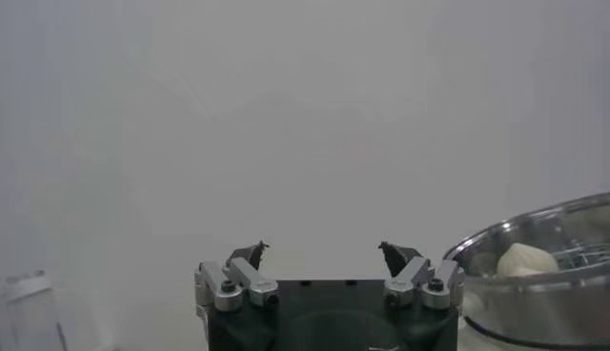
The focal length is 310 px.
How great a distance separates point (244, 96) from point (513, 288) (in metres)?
0.558

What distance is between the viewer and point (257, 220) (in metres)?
0.664

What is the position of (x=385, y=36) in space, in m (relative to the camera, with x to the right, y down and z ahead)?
(0.167, -0.297, 0.661)

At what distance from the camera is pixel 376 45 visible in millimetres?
661

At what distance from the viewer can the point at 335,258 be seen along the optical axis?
66.8 centimetres

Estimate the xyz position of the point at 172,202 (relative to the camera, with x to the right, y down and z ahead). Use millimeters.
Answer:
(-282, 54, 659)

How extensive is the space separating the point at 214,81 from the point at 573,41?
76.3 cm

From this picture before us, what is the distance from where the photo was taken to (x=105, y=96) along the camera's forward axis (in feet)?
2.136

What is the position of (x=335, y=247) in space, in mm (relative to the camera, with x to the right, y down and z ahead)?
(62, 150, 668)

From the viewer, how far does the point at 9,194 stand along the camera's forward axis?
655 mm

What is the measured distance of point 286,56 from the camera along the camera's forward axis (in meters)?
0.657

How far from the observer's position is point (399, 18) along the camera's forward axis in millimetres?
662

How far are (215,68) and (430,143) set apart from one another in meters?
0.482

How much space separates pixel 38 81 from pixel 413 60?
0.789 m

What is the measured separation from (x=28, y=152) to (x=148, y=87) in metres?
0.288

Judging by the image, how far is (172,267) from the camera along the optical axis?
0.660 metres

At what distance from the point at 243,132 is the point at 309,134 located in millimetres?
138

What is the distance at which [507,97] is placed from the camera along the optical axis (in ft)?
2.181
